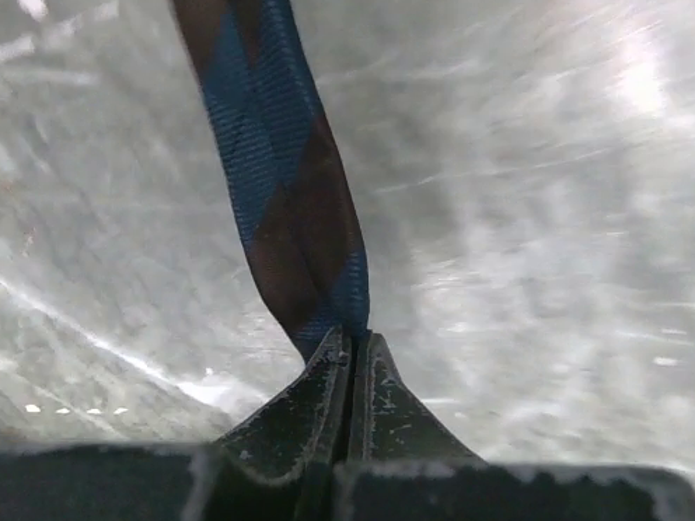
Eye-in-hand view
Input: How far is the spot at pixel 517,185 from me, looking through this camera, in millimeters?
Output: about 170 millimeters
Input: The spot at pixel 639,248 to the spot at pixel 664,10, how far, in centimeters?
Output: about 6.5 centimeters
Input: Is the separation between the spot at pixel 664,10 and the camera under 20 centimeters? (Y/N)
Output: Y
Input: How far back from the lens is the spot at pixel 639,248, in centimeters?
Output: about 17.5 centimeters
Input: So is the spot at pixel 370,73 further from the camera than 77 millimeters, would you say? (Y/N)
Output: Y
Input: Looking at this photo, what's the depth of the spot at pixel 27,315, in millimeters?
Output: about 194 millimeters
